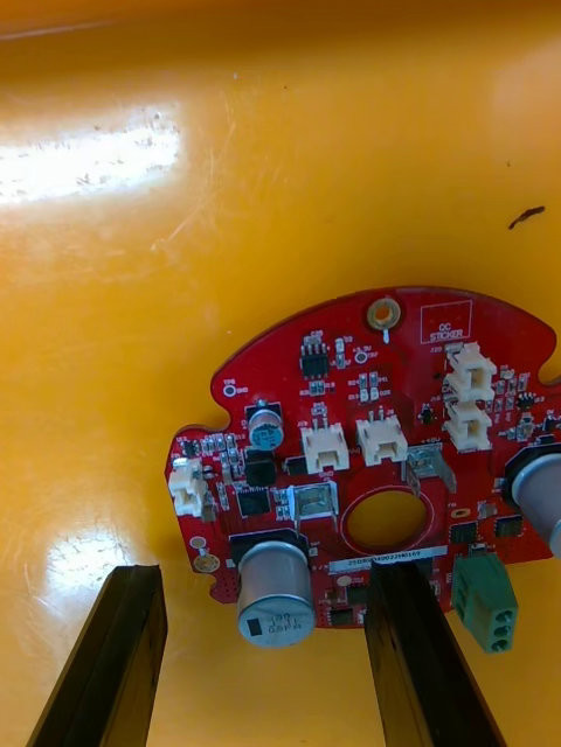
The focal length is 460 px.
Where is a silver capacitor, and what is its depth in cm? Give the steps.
Position in the image: (277, 601)
Edge pixels: (239, 596), (311, 591)
Span in pixels = √((311 - 239)² + (596 - 591)²) = 72 px
Actual span ≈ 1.5 cm
Distance from the camera = focal length · actual span / span in pixels = 460 · 1.5 / 72 = 9.6 cm
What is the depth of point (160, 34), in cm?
8.0
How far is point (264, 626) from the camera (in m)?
0.09
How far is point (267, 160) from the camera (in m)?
0.09
